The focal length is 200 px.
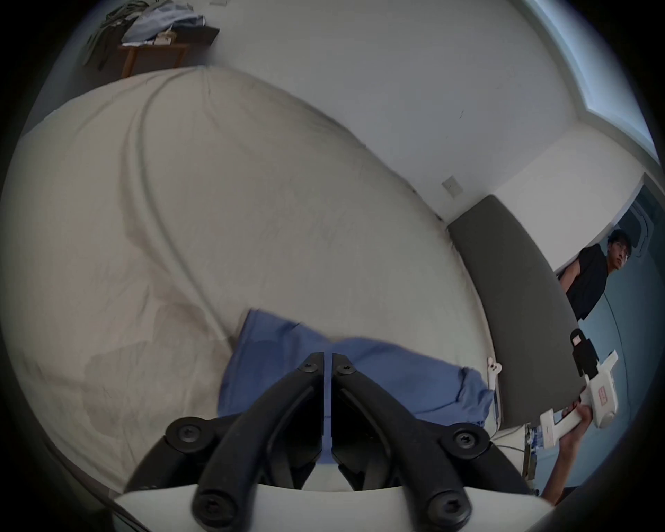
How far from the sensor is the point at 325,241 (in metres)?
0.338

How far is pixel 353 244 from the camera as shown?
1.279 feet

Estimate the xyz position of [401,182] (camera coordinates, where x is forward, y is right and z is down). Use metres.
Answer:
(1.141, 0.438, -0.541)

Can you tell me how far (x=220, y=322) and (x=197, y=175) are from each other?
0.736 feet

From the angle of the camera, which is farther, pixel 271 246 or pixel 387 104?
pixel 387 104

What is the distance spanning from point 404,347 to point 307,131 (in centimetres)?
74.4

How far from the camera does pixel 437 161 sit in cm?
110.6

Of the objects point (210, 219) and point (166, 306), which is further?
point (210, 219)

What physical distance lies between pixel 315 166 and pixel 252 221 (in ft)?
1.018

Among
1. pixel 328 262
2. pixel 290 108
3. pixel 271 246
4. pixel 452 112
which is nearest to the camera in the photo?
pixel 271 246

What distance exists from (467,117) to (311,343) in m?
1.510

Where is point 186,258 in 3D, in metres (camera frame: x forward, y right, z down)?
(0.173, -0.156, -0.009)

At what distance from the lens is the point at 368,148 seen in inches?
44.02

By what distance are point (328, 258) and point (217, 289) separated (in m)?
0.182

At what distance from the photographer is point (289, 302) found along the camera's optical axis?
0.232m

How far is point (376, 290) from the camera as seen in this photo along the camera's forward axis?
35.8 cm

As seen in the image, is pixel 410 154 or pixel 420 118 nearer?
pixel 420 118

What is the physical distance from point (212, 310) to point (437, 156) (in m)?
1.468

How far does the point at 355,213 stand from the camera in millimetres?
472

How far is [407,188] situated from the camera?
1149mm

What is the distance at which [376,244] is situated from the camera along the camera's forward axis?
1.485 ft

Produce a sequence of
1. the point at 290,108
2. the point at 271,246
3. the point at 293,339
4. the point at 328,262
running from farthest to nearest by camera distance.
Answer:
the point at 290,108 → the point at 328,262 → the point at 271,246 → the point at 293,339

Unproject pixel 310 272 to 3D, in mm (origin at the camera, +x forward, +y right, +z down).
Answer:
(279, -31, 8)
